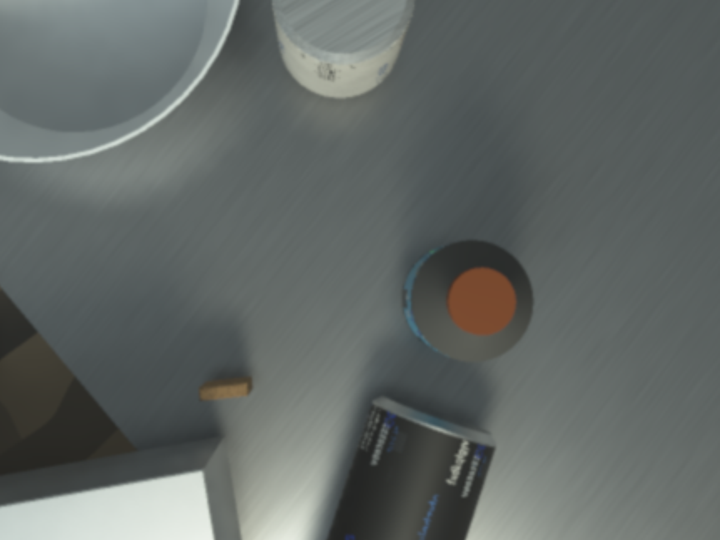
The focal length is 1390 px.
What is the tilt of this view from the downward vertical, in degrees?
2

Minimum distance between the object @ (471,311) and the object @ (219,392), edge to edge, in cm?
8.7

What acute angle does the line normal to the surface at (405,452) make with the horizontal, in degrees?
68

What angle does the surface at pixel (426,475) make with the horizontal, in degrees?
2

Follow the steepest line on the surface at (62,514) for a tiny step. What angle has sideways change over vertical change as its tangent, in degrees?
90

